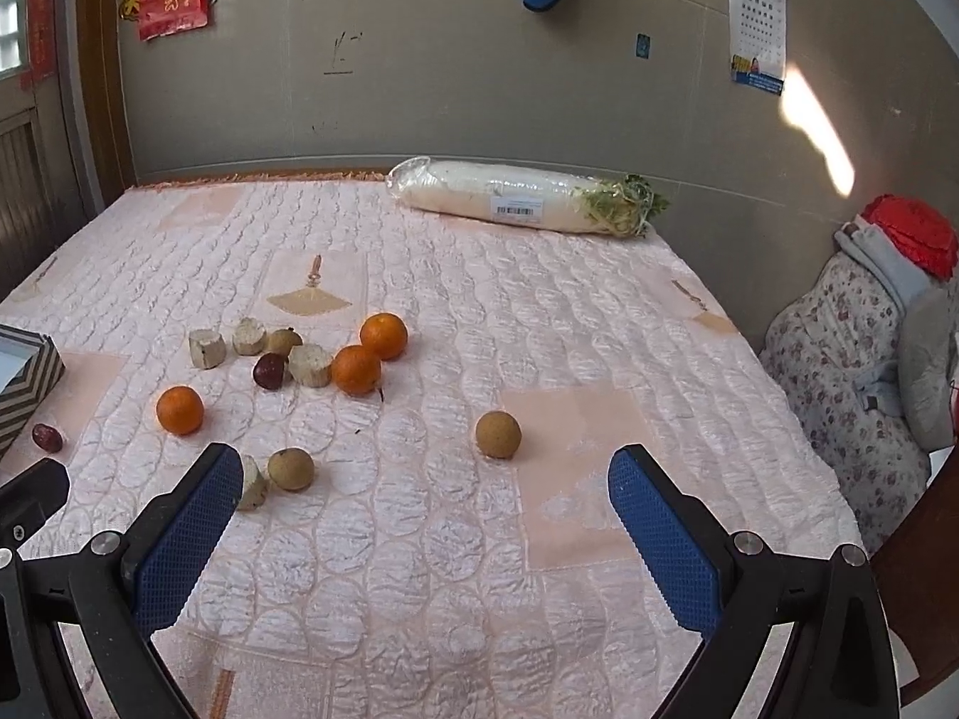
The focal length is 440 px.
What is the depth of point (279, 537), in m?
0.20
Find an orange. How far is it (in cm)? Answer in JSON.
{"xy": [385, 334], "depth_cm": 30.8}
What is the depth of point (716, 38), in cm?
59.0
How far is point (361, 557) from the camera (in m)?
0.20
